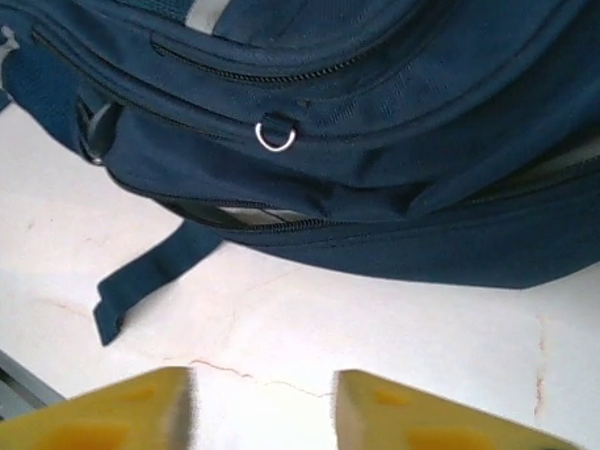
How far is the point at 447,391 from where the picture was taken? 22 centimetres
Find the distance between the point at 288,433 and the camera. 25 centimetres
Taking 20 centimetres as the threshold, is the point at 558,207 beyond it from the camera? No
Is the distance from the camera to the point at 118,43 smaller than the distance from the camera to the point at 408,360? Yes
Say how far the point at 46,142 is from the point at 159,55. 26 centimetres
